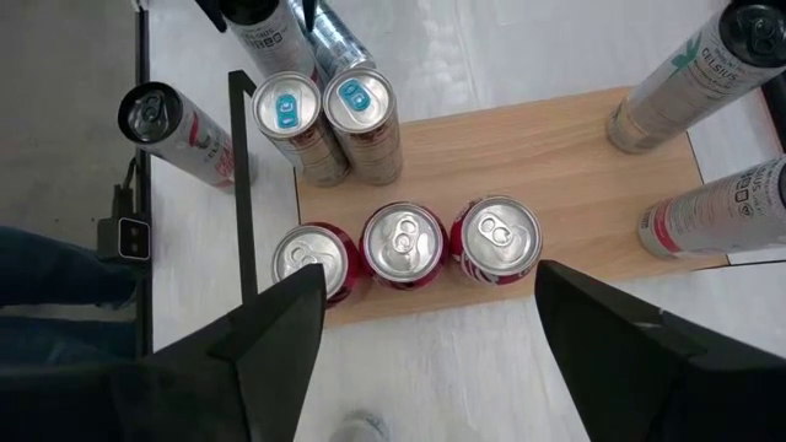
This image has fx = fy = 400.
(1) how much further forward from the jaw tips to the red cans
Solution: 15.7 cm
